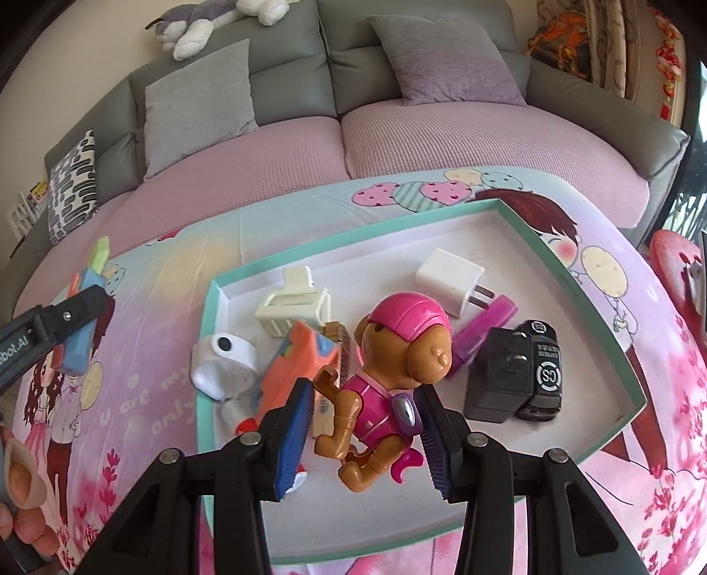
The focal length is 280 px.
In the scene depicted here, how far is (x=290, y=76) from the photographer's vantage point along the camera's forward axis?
2.340 ft

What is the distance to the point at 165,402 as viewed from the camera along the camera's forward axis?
0.651ft

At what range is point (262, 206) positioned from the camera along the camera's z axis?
37.0 centimetres

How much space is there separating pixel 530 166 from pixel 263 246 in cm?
46.0

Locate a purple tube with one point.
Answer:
(485, 325)

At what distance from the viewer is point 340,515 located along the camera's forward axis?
128mm

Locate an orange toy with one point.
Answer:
(293,363)

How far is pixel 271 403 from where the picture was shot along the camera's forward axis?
6.02 inches

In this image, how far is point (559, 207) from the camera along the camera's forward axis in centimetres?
26.9

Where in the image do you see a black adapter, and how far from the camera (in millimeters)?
[498,378], 120 millimeters

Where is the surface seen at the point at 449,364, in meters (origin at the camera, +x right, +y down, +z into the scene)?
(0.035, 0.028, 0.096)

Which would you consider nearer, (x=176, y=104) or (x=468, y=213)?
(x=468, y=213)

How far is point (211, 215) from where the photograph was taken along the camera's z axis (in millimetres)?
414

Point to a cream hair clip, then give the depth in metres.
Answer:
(293, 304), 0.209 metres

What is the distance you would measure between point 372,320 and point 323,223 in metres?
0.221

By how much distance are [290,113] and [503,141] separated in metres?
0.643

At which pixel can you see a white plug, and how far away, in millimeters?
[449,279], 195 millimeters

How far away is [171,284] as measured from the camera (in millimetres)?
295

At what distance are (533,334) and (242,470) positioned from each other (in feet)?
0.605

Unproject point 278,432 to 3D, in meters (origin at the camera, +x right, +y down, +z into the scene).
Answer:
(-0.023, 0.044, 0.077)

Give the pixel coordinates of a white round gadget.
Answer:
[222,362]

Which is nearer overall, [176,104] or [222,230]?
[222,230]

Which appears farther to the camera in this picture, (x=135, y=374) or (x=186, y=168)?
(x=186, y=168)
